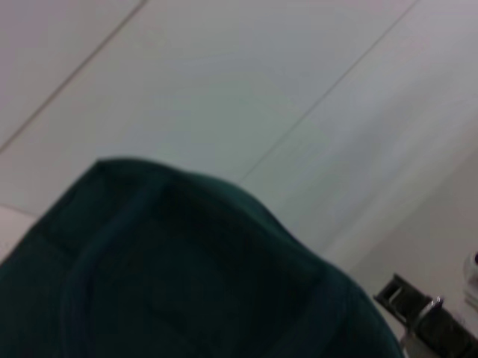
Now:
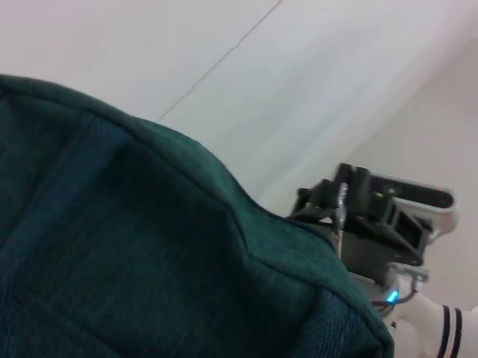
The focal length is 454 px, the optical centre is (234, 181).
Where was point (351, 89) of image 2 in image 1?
[419, 141]
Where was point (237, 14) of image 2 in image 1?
[304, 92]
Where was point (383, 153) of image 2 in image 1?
[459, 198]
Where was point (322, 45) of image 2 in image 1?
[386, 107]
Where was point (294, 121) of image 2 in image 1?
[363, 175]
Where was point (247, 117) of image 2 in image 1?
[316, 176]
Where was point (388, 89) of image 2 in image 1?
[459, 136]
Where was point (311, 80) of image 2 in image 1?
[377, 138]
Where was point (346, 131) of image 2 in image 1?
[417, 179]
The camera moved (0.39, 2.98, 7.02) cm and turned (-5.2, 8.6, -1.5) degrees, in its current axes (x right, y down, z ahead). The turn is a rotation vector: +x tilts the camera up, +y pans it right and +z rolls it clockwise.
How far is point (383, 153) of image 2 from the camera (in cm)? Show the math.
In image 1: (459, 198)
Lens distortion: small
Without the rotation = (459, 198) rotated by (5.2, -8.6, 1.5) degrees = (379, 162)
Shift in y = 162 − 153 = 9 px, too small to triangulate
Depth ≈ 173.7 cm
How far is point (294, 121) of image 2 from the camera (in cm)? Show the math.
In image 1: (363, 175)
Lens distortion: small
Without the rotation = (363, 175) rotated by (5.2, -8.6, 1.5) degrees = (293, 137)
Shift in y = 137 − 121 = 16 px
Pixels from centre = 137 − 181 = -44 px
Depth = (focal length × move down − pixels from centre × move ahead) / shift = (454 × 2.98 − (-44) × 7.02) / 16 = (1352.92 − (-308.88)) / 16 = 1661.8 / 16 = 103.9 cm
